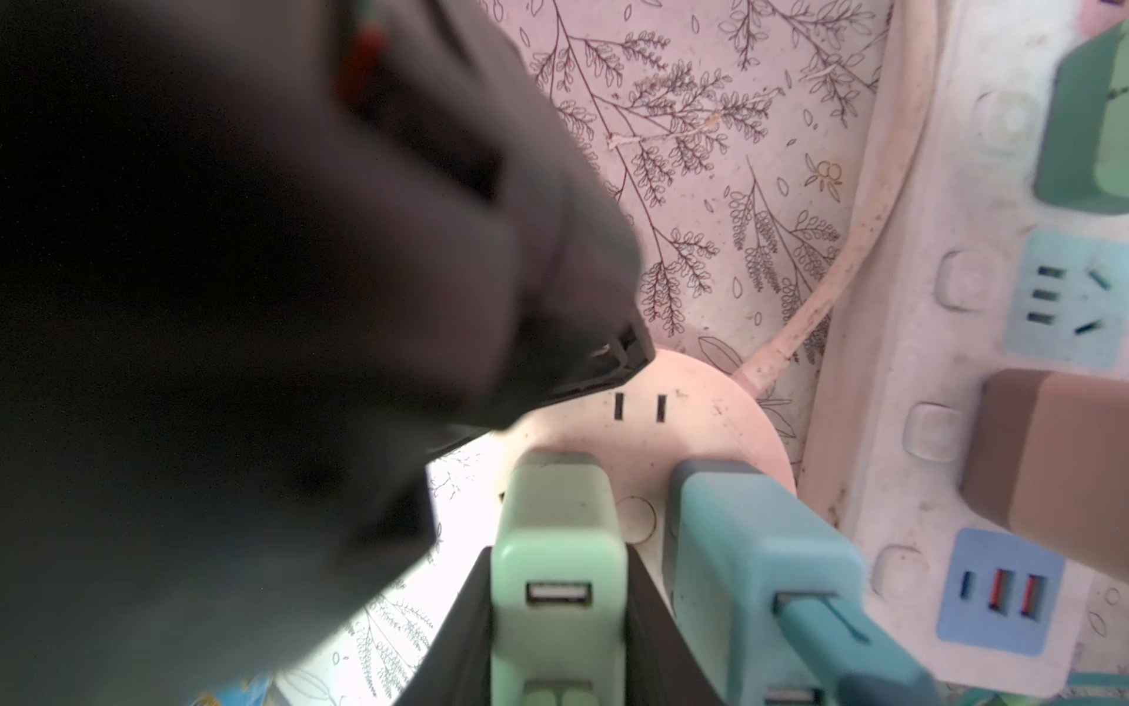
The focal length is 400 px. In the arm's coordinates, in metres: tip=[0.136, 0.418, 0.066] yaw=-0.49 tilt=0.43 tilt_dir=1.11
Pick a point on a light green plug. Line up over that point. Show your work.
Light green plug: at (557, 508)
Spot straight below the gripper: (553, 570)
Gap right in the picture ≈ 0.001 m
Gap up in the picture ≈ 0.019 m
Picture right, in the arm's axes = (cos(yaw), sin(yaw)) = (cos(-0.49), sin(-0.49)) = (0.882, -0.471)
Picture up, in the arm's axes = (-sin(yaw), cos(yaw)) = (0.471, 0.882)
Move = gap right × picture right + gap up × picture up = 0.001 × (0.882, -0.471) + 0.019 × (0.471, 0.882) = (0.010, 0.016) m
Goal = tip + move = (0.136, 0.418) + (0.010, 0.016) = (0.146, 0.434) m
Length of the move = √(0.010² + 0.016²) = 0.019 m
Already lined up (within 0.02 m)? 0.019 < 0.02, so yes
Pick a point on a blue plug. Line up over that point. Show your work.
Blue plug: at (751, 550)
Spot straight below the gripper: (553, 570)
Gap right in the picture ≈ 0.039 m
Gap up in the picture ≈ 0.013 m
Picture right, in the arm's axes = (cos(yaw), sin(yaw)) = (cos(-0.49), sin(-0.49)) = (0.882, -0.471)
Picture up, in the arm's axes = (-sin(yaw), cos(yaw)) = (0.471, 0.882)
Move = gap right × picture right + gap up × picture up = 0.039 × (0.882, -0.471) + 0.013 × (0.471, 0.882) = (0.041, -0.007) m
Goal = tip + move = (0.136, 0.418) + (0.041, -0.007) = (0.177, 0.411) m
Length of the move = √(0.041² + (-0.007)²) = 0.042 m
Already lined up (within 0.02 m)? 0.042 ≥ 0.02, so no
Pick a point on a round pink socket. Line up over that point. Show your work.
Round pink socket: at (690, 398)
Spot straight below the gripper: (553, 570)
Gap right in the picture ≈ 0.041 m
Gap up in the picture ≈ 0.034 m
Picture right, in the arm's axes = (cos(yaw), sin(yaw)) = (cos(-0.49), sin(-0.49)) = (0.882, -0.471)
Picture up, in the arm's axes = (-sin(yaw), cos(yaw)) = (0.471, 0.882)
Move = gap right × picture right + gap up × picture up = 0.041 × (0.882, -0.471) + 0.034 × (0.471, 0.882) = (0.052, 0.011) m
Goal = tip + move = (0.136, 0.418) + (0.052, 0.011) = (0.188, 0.429) m
Length of the move = √(0.052² + 0.011²) = 0.053 m
Already lined up (within 0.02 m)? 0.053 ≥ 0.02, so no
